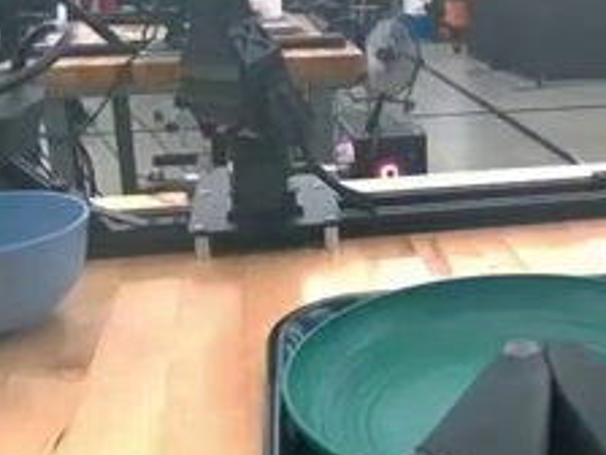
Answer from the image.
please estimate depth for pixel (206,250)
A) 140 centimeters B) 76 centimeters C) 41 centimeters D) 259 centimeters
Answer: B)
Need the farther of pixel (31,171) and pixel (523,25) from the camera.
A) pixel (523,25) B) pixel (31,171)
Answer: A)
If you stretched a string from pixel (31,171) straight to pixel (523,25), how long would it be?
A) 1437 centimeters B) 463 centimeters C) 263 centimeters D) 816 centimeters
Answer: B)
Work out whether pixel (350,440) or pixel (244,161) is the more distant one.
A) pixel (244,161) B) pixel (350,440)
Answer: A)
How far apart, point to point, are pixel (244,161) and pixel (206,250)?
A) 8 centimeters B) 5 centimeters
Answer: A)
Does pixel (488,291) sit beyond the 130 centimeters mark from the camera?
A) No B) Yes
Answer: A)
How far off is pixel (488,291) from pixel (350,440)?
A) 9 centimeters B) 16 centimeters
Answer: B)
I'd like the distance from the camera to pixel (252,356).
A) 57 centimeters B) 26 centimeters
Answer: A)
